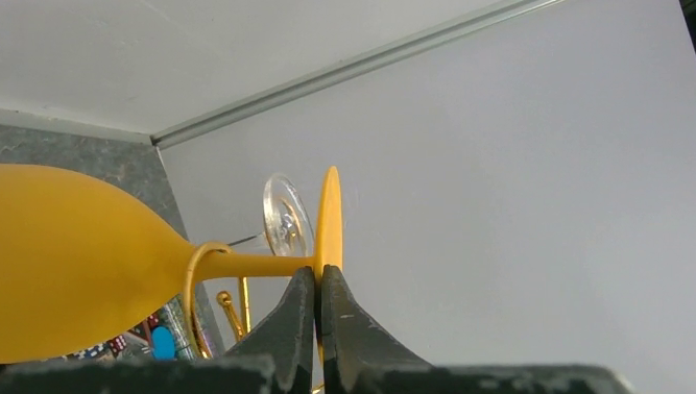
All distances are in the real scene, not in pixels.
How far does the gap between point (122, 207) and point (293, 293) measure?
8.1cm

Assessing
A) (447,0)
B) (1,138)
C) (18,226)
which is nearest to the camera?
(18,226)

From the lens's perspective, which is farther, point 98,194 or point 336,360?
point 98,194

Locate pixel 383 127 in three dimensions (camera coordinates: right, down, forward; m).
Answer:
(0.063, -0.126, 0.832)

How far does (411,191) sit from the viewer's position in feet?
2.720

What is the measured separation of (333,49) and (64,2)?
1.398ft

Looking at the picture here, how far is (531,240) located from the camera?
0.809 meters

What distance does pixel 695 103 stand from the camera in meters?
0.778

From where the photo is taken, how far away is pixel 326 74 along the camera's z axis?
82.2 cm

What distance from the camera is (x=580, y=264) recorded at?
0.801 metres

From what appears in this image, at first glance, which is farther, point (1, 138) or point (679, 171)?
point (679, 171)

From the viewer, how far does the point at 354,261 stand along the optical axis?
2.762 feet

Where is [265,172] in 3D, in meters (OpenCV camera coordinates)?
(-0.158, -0.046, 0.856)

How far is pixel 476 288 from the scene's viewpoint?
820 millimetres

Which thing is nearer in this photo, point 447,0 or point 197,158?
point 447,0

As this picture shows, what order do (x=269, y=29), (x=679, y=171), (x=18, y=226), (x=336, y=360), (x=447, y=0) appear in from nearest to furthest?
(x=336, y=360) < (x=18, y=226) < (x=269, y=29) < (x=447, y=0) < (x=679, y=171)

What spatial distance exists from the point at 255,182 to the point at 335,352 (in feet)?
2.636

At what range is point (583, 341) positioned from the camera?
80.2 centimetres

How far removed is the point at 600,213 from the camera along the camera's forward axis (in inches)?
31.36

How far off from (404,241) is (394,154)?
0.159m

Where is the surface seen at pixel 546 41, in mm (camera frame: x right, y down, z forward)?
(340, -268, 800)

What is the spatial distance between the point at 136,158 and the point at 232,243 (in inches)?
9.26

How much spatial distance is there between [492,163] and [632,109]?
24.6 cm
